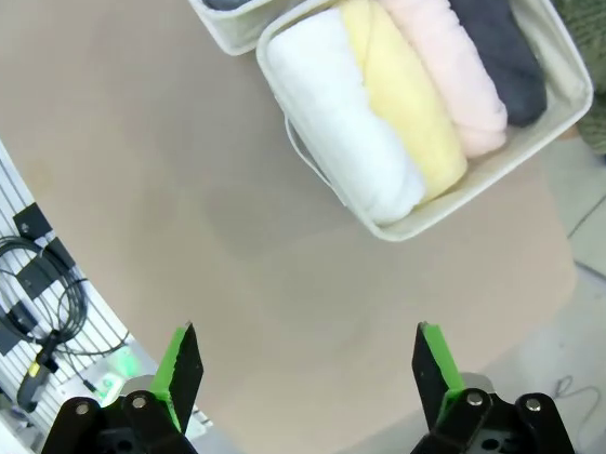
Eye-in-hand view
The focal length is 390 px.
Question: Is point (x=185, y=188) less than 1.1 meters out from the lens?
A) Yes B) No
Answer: A

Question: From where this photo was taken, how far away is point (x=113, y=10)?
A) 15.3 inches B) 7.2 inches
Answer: A

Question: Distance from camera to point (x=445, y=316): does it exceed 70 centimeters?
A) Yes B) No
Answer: B

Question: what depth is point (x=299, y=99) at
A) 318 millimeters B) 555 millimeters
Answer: A

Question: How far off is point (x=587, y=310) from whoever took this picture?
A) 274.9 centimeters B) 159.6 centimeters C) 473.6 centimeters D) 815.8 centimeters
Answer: B

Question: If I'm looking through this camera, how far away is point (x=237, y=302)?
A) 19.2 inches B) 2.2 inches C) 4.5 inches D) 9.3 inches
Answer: A

